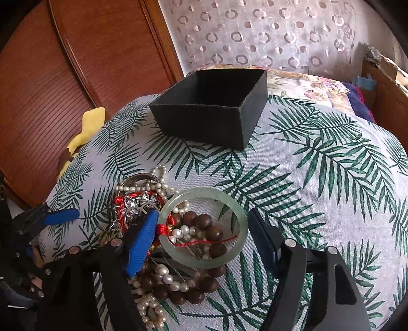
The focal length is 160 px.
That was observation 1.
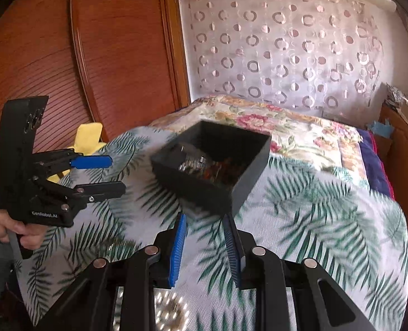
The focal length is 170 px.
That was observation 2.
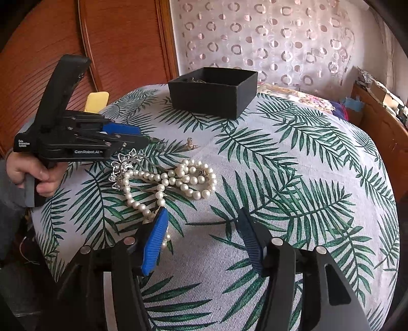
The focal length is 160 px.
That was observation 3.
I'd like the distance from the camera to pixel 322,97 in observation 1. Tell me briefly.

Around 66.1 cm.

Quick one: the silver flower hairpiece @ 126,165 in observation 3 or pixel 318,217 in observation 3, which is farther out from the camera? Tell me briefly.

The silver flower hairpiece @ 126,165 in observation 3, I'd say.

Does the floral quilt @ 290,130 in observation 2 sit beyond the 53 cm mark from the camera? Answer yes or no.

yes

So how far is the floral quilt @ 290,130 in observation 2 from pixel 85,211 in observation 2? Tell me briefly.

~107.0 cm

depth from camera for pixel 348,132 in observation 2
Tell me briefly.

89.4 cm or so.

